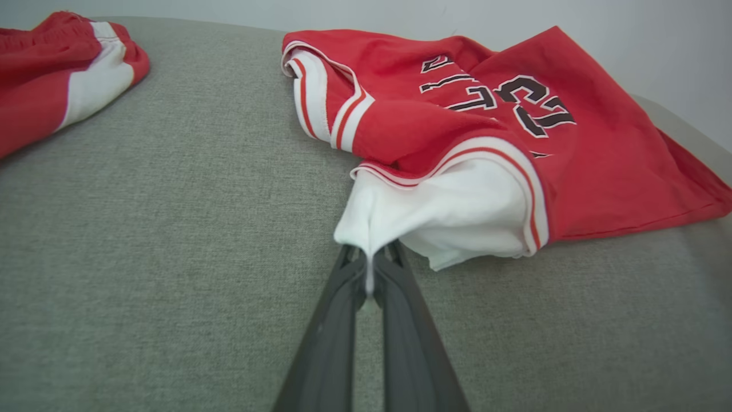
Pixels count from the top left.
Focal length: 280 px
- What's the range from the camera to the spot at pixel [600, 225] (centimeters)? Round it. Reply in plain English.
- The spot at pixel [600, 225] appears at a camera distance of 19 cm.
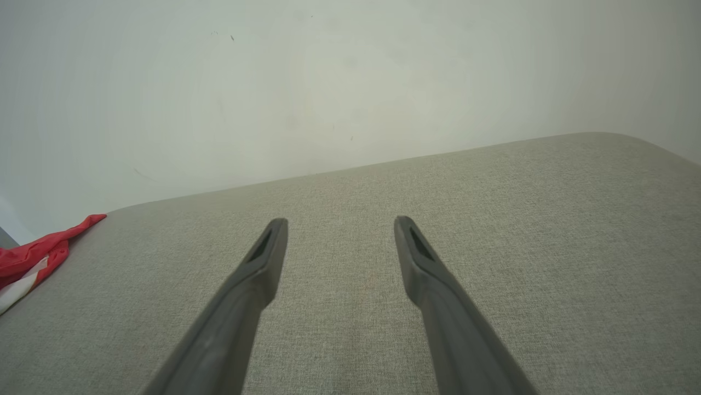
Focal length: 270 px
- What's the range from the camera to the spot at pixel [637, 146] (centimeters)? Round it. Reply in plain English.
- The spot at pixel [637, 146] appears at a camera distance of 33 cm.
